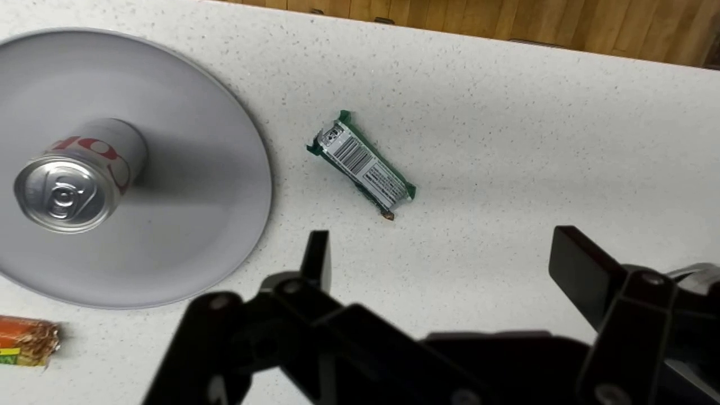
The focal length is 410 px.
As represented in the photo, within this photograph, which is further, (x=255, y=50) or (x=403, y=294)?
(x=403, y=294)

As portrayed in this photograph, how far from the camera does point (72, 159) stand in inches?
10.24

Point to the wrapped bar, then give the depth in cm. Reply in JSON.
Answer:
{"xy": [365, 165], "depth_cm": 39.8}

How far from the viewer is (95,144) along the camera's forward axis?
0.288 meters

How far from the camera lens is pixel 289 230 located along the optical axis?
0.440 metres

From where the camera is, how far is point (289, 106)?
1.256 ft

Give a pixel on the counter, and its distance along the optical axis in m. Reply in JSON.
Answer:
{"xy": [562, 141], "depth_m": 0.473}

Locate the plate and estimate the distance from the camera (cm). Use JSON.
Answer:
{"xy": [191, 242], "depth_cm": 41.4}

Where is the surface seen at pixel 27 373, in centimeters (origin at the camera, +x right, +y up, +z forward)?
(-35.9, -18.7, 43.8)

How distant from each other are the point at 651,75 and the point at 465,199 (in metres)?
0.250

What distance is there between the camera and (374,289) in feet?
1.655

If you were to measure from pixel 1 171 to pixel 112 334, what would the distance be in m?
0.199

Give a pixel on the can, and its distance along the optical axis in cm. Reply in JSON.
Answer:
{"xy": [90, 165], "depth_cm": 26.5}

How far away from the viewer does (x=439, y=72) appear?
0.403m

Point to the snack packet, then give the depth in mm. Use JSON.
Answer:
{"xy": [25, 340], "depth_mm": 395}

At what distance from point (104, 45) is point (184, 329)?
12.25 inches

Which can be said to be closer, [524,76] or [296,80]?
[296,80]

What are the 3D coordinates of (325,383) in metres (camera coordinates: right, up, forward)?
(-0.009, -0.044, 0.097)

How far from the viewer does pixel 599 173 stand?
50.7cm

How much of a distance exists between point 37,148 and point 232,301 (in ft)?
1.123

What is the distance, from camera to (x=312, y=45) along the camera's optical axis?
1.195ft

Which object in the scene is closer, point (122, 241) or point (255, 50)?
point (255, 50)
